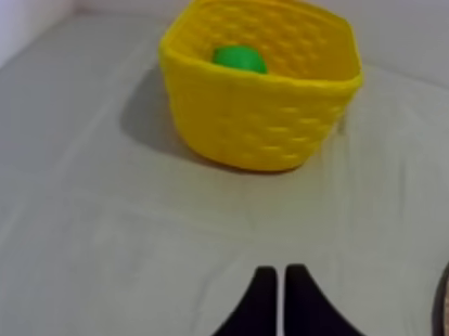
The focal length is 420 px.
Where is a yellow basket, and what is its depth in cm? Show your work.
Location: (256, 119)
Endpoints: (166, 85), (359, 85)
Apparent size = 359 - 166 = 193 px
Real size: about 17.5 cm
Distance = focal length * real size / apparent size = 420 * 17.5 / 193 = 38.1 cm
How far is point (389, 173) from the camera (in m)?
0.47
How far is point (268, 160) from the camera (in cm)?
41.5
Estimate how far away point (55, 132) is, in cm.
41.4
